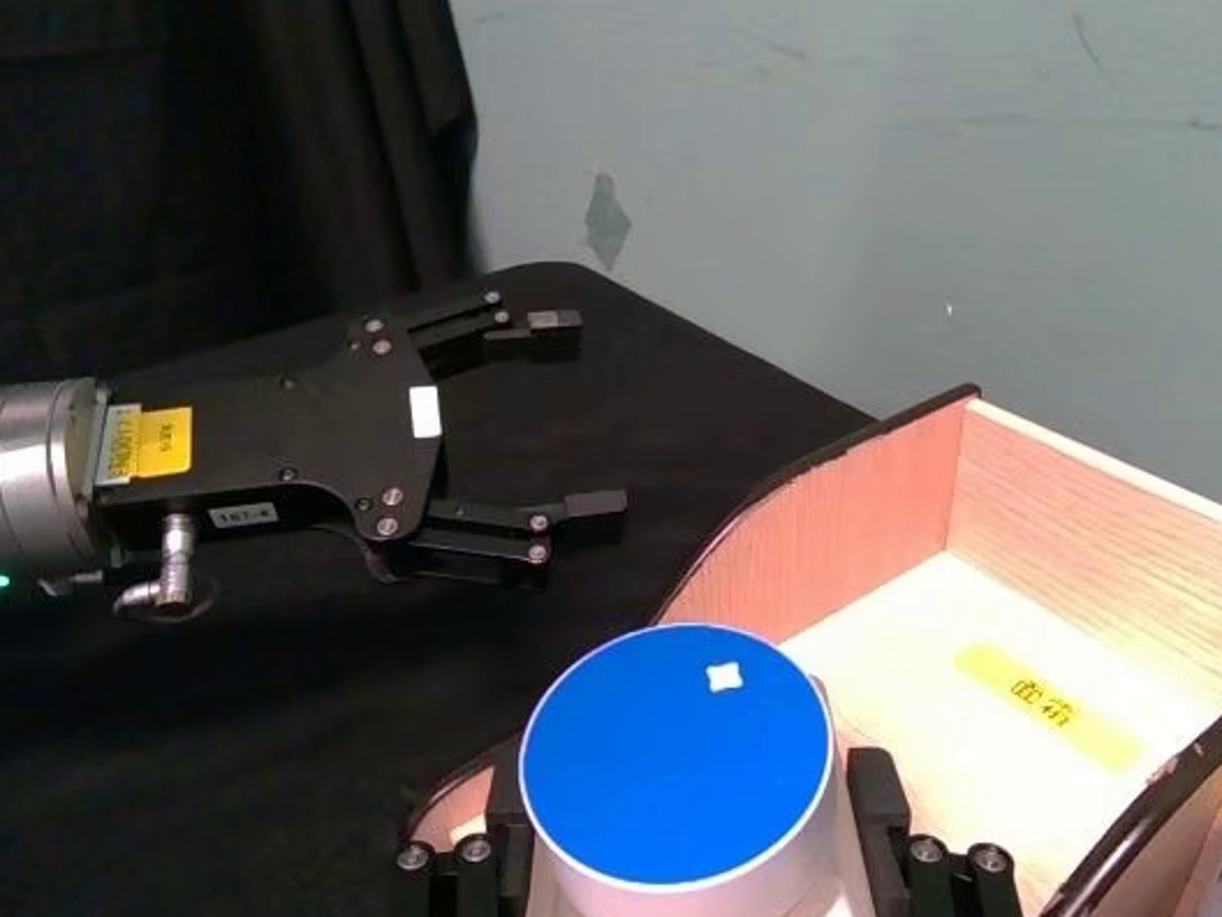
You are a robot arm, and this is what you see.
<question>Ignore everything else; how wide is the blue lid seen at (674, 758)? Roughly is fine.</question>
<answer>5 centimetres</answer>
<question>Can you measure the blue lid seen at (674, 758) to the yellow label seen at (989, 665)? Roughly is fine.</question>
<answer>14 centimetres</answer>
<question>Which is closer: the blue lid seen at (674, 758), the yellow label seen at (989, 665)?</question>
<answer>the blue lid</answer>
